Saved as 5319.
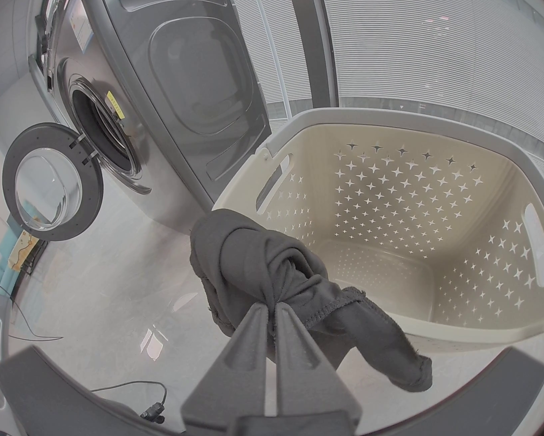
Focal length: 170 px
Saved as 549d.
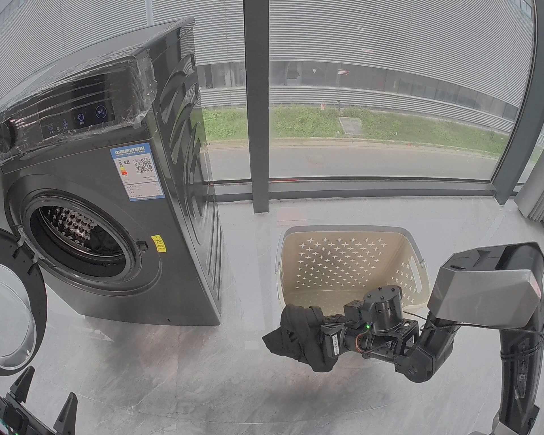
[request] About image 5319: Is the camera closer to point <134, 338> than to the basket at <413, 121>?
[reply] no
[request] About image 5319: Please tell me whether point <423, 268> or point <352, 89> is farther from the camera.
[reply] point <352, 89>
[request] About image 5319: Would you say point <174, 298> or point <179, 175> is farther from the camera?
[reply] point <174, 298>
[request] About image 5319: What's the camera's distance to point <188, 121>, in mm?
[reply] 281
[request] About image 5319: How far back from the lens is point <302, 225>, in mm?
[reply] 340
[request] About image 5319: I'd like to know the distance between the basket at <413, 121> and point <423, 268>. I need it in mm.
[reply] 363
